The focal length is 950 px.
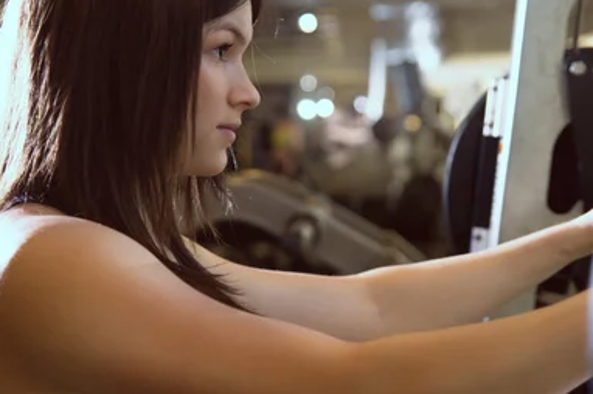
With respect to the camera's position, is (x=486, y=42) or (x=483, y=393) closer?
(x=483, y=393)

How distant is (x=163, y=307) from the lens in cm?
72

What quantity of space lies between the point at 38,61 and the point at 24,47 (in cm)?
3

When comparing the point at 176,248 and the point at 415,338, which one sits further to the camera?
the point at 176,248

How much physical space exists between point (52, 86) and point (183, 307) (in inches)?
11.4

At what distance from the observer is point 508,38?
11714mm

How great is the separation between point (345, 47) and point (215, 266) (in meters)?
14.2

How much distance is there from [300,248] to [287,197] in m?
0.22

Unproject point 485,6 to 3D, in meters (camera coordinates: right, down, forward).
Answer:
(2.20, -2.22, 11.09)

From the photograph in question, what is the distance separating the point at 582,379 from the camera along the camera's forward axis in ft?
2.19

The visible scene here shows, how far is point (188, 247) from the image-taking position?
43.4 inches

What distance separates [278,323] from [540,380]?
7.8 inches

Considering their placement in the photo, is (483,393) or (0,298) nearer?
(483,393)

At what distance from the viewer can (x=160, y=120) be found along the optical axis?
34.4 inches

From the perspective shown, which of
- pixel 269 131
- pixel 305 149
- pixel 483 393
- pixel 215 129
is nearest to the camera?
pixel 483 393

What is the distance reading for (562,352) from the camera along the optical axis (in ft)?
2.14

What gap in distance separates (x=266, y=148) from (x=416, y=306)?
20.6ft

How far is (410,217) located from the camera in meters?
7.32

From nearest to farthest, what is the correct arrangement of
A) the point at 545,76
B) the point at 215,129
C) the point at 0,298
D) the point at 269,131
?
1. the point at 0,298
2. the point at 215,129
3. the point at 545,76
4. the point at 269,131

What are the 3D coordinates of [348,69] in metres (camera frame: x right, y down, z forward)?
(0.86, -2.10, 15.68)

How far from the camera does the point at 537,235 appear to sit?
3.67 feet

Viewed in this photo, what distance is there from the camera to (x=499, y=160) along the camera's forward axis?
58.1 inches

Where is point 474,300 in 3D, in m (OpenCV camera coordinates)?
(0.22, 0.13, 1.17)
